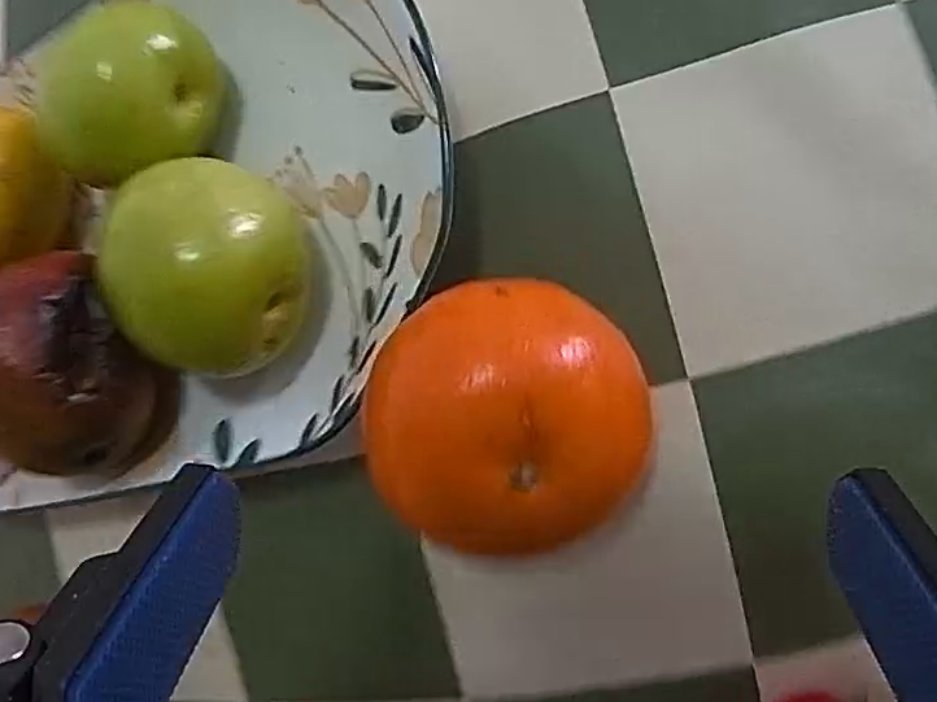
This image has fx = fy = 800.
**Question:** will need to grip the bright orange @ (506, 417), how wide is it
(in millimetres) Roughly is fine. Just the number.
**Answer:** 60

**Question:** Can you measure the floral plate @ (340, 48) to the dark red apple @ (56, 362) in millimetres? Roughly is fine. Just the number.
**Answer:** 114

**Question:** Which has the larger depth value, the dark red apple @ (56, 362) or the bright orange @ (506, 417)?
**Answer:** dark red apple

